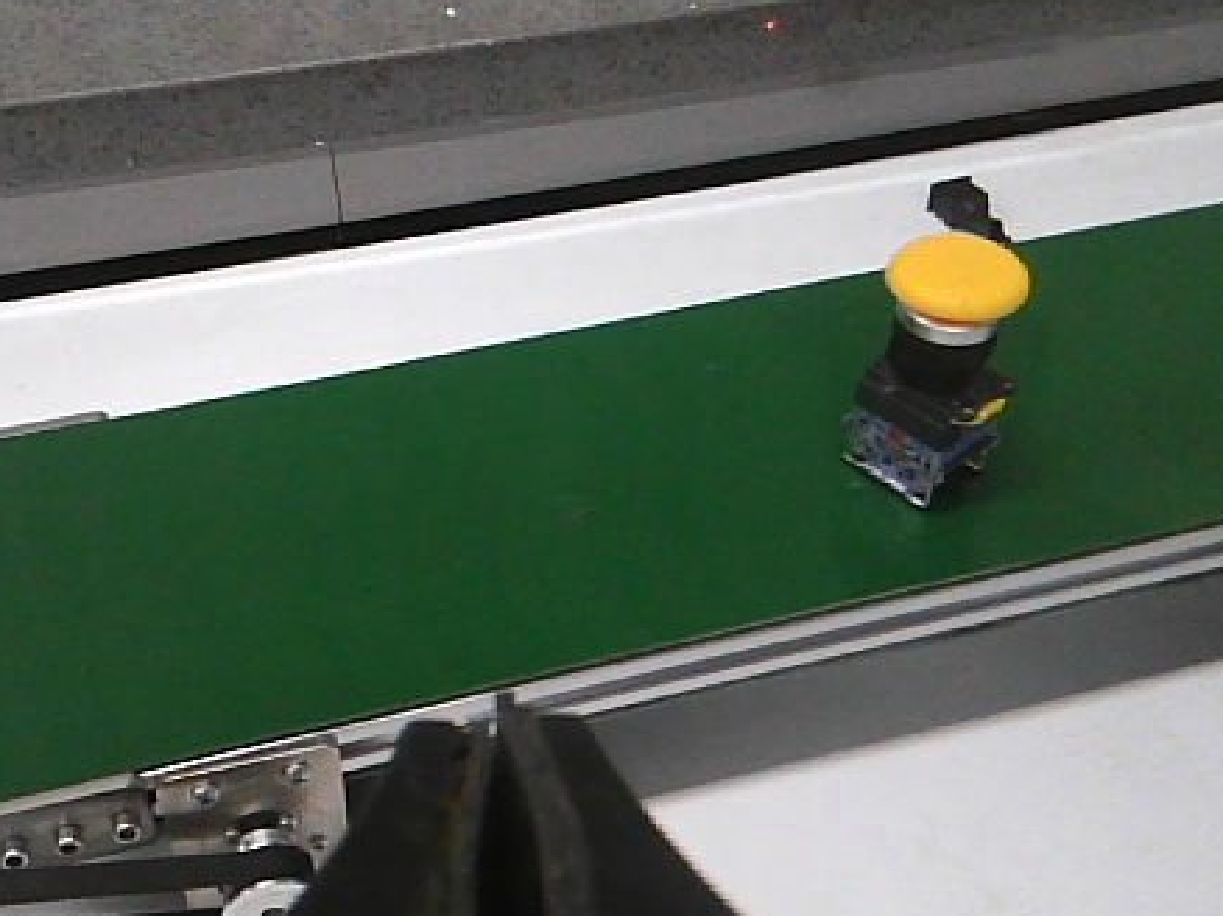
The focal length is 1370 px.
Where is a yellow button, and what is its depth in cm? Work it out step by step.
Location: (959, 277)
Edges: (886, 277), (1028, 277)
Size in pixels = 1028 - 886 = 142 px
Actual size ≈ 3.8 cm
Distance = focal length · actual size / size in pixels = 1370 · 3.8 / 142 = 36.7 cm
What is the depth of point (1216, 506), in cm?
41.4
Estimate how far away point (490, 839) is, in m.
0.11
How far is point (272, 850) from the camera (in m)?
0.37
